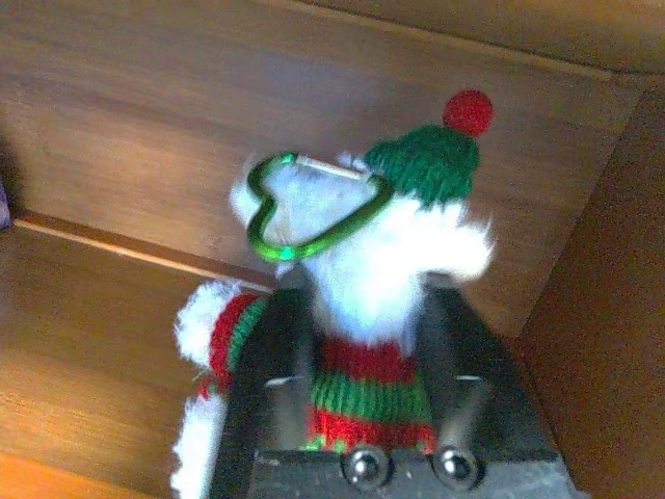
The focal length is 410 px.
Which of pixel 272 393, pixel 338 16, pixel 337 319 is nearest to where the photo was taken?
pixel 272 393

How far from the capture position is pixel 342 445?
9.1 centimetres

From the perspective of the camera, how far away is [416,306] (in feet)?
0.316

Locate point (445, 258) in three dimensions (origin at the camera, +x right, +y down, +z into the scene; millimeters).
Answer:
(30, 3, 103)

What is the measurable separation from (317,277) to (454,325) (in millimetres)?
34

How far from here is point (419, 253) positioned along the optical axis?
0.101m

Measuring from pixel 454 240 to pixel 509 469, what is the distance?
57 mm

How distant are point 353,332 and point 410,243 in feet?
0.085

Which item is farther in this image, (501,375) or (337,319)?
(337,319)

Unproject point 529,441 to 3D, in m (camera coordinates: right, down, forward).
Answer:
(0.034, 0.032, 0.067)

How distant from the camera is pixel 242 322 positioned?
0.107m

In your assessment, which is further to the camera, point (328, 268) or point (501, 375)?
point (328, 268)

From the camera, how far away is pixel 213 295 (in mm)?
117

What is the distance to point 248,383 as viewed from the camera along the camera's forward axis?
0.074 metres

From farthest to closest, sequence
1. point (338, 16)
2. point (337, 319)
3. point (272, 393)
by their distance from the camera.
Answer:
point (338, 16) → point (337, 319) → point (272, 393)

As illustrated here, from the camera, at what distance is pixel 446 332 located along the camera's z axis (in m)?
0.083

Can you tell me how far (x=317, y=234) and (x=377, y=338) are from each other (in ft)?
0.096

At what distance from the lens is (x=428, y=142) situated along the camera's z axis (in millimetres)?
116

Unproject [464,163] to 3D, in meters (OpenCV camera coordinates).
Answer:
(0.039, -0.023, 0.113)

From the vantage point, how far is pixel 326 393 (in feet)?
0.306

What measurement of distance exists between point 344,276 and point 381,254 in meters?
0.011

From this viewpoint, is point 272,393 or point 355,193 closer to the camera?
point 272,393
